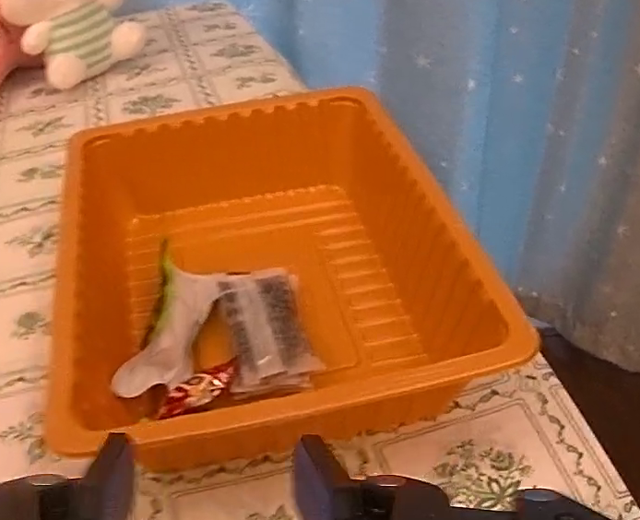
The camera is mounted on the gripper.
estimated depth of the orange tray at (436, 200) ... 38.3 cm
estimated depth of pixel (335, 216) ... 48.3 cm
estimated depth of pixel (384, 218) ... 44.0 cm
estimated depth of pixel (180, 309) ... 37.3 cm
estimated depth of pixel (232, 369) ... 35.1 cm
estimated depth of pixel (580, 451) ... 32.8 cm
